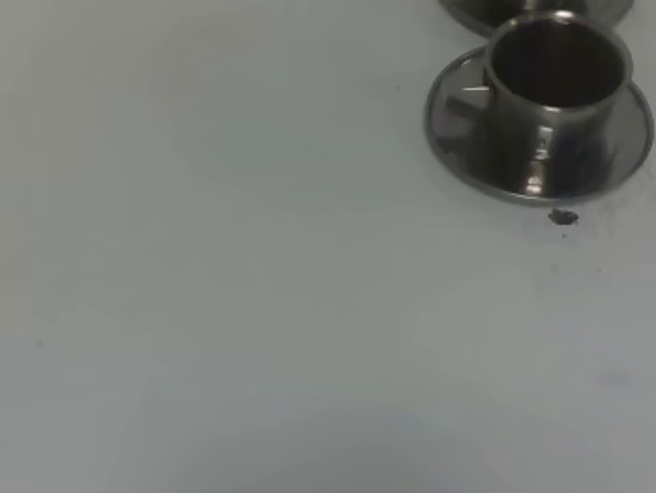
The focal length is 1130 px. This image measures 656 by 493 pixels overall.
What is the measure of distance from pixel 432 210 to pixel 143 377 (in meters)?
0.14

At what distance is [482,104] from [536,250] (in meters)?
0.07

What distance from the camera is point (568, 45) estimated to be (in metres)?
0.47

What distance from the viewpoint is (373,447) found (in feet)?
1.28

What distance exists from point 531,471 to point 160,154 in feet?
0.66

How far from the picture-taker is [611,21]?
52.6cm

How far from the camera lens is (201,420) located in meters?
0.40

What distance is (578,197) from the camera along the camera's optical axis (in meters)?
0.46

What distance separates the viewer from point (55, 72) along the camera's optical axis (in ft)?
1.65

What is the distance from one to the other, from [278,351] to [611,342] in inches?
4.83

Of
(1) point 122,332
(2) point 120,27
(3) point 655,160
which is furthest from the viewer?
(2) point 120,27

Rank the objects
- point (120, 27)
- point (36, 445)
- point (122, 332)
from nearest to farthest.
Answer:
point (36, 445)
point (122, 332)
point (120, 27)

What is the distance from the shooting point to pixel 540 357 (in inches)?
16.43

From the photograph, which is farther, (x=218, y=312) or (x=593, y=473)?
(x=218, y=312)

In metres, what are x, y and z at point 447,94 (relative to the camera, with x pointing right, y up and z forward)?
(0.050, 0.063, 0.482)

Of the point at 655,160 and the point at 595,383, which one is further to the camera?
the point at 655,160

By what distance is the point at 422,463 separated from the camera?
0.39 metres

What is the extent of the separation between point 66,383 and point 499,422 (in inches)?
6.09

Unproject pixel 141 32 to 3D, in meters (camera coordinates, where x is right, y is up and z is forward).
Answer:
(-0.085, 0.097, 0.520)

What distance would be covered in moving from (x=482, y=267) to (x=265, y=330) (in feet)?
0.29

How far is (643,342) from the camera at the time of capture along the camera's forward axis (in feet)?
1.39

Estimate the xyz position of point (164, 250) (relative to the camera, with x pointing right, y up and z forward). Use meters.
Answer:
(-0.064, -0.001, 0.443)

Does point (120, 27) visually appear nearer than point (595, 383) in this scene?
No
